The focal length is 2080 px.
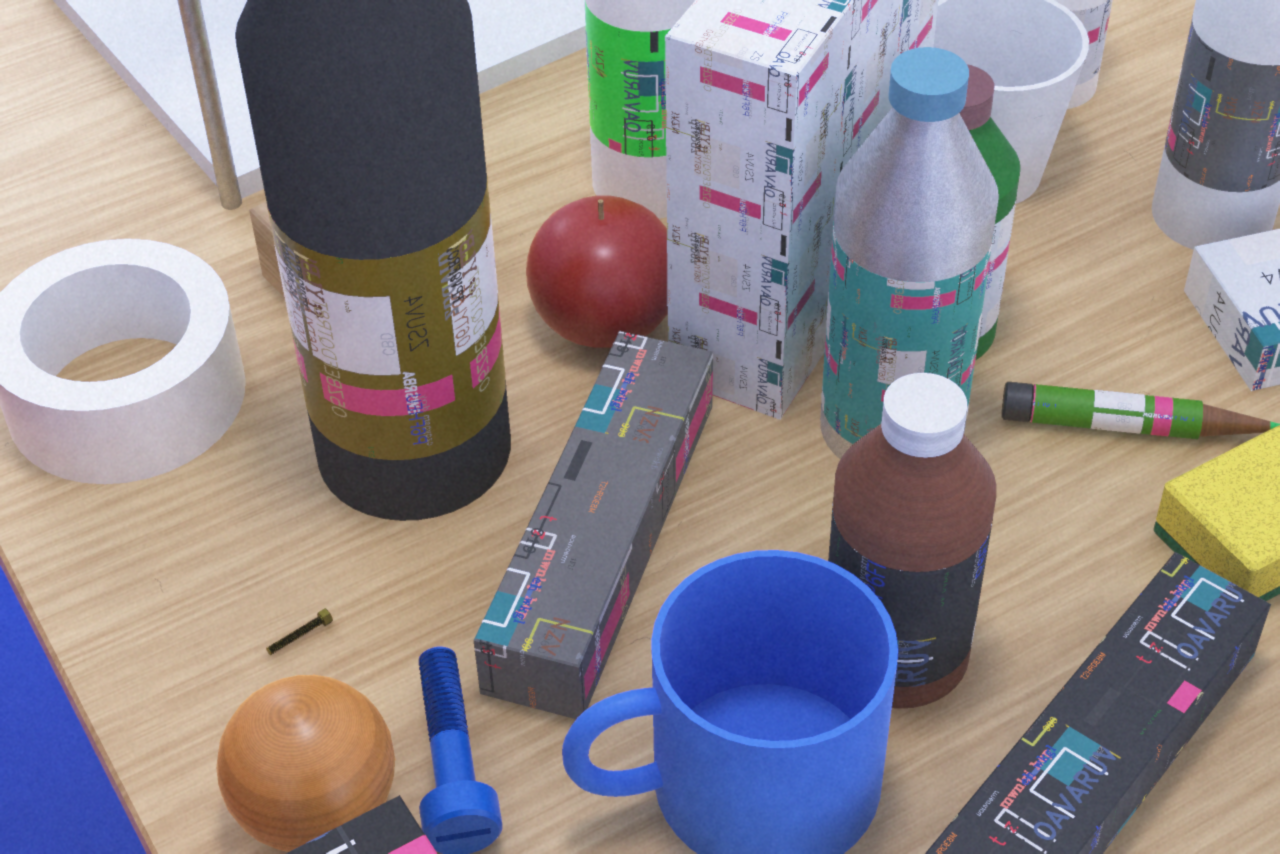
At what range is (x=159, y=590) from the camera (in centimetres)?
88.7

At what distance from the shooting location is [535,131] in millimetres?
1093

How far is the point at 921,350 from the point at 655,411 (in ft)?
0.391

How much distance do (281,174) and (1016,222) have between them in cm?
41.3

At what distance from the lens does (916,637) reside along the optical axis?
0.804 metres

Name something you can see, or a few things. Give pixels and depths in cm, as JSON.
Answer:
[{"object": "mug", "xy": [761, 681], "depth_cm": 84.2}, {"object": "bolt", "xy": [457, 791], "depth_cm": 78.0}]

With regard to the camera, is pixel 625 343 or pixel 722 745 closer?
pixel 722 745

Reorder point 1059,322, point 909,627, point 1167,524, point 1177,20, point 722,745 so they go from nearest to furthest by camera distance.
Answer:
point 722,745, point 909,627, point 1167,524, point 1059,322, point 1177,20

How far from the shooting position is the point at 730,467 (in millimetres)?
929

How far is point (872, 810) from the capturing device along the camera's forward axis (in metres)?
0.796

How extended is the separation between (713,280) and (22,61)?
46.1 cm

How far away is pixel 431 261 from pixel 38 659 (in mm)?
976

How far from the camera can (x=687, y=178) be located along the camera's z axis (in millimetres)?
871

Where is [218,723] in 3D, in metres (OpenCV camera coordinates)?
(-0.171, 0.120, 0.840)

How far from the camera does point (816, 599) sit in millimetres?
796

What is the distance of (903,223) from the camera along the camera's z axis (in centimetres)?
81.9

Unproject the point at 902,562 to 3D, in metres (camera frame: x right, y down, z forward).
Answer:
(0.098, 0.050, 0.772)

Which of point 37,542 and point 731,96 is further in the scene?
point 37,542
